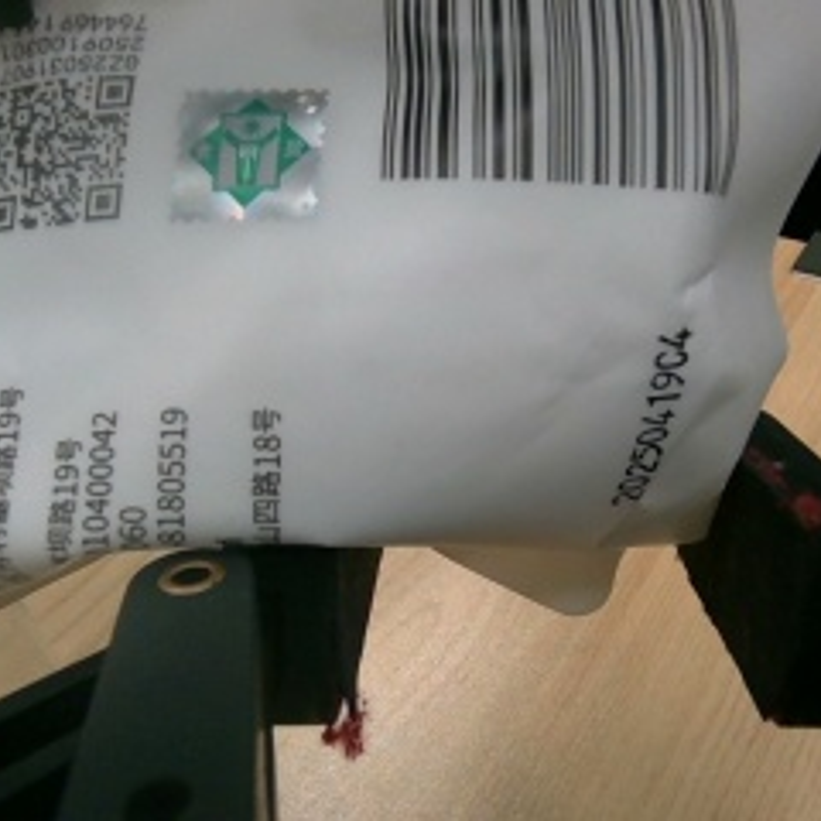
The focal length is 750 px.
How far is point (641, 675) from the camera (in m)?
0.18
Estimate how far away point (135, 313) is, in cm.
5.9
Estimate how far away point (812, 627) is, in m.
0.07
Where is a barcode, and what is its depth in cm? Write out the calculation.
Position in the image: (545, 90)
Edges: (388, 97), (737, 97)
Size in pixels = 737 − 388 = 349 px
Actual size ≈ 2.8 cm
Depth = focal length × actual size ÷ size in pixels = 750 × 2.8 ÷ 349 = 6.0 cm
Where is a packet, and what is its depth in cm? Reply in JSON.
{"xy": [254, 271], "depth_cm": 5.9}
